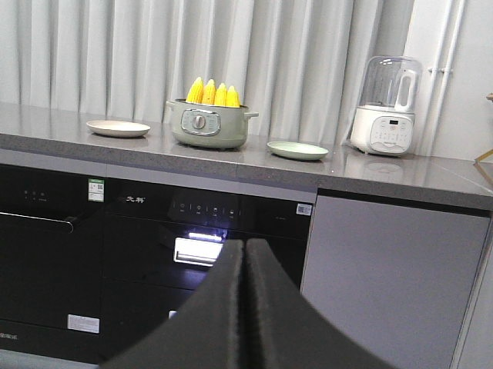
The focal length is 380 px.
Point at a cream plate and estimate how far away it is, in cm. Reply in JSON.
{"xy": [285, 151], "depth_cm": 115.8}
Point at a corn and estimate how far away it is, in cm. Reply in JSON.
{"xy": [196, 92], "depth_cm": 126.0}
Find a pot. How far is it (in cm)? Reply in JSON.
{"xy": [199, 124], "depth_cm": 111.8}
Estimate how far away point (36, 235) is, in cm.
113.4
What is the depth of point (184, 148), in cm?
115.0
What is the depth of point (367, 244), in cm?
106.8
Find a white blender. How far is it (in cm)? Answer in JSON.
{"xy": [384, 117], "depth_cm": 139.0}
